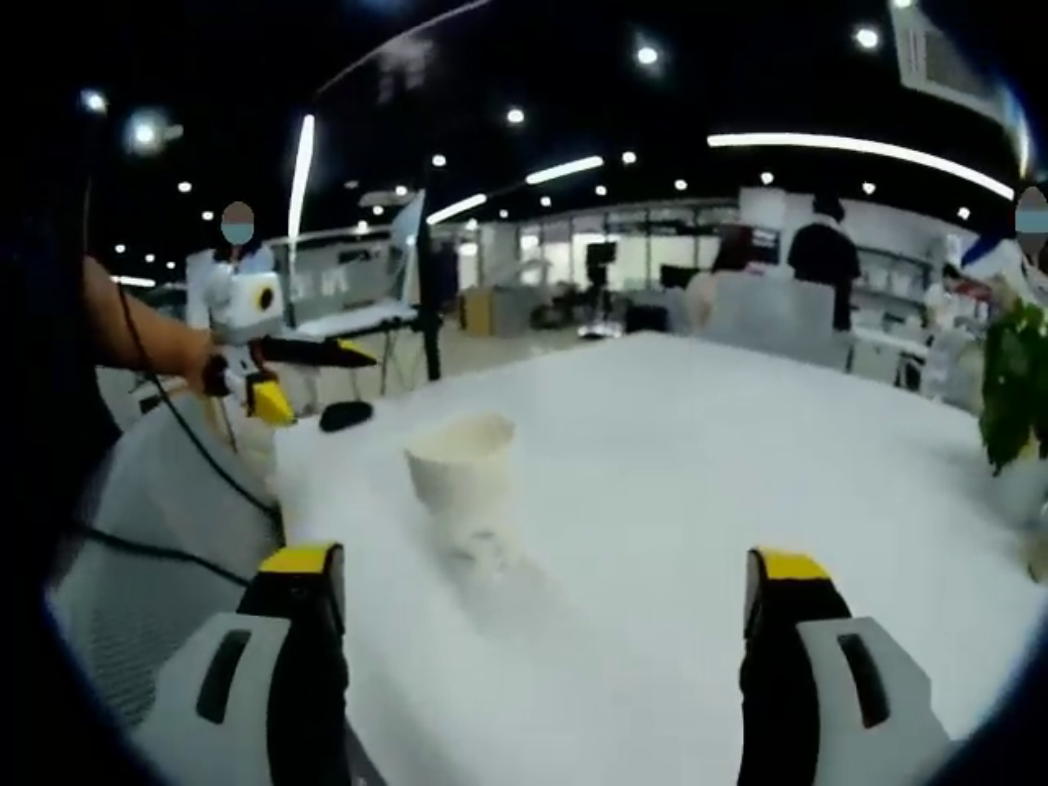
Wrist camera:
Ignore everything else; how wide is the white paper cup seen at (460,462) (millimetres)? 56 mm
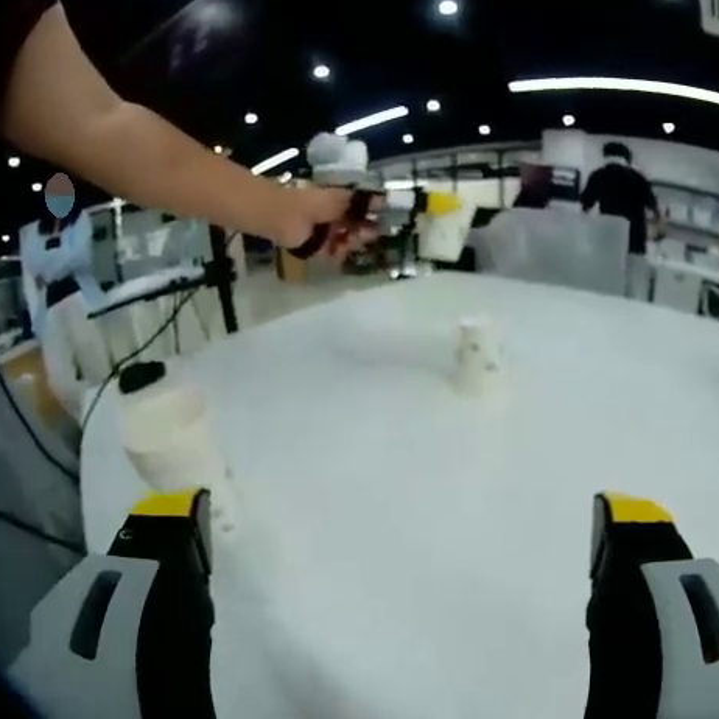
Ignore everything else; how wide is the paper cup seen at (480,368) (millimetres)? 55 mm
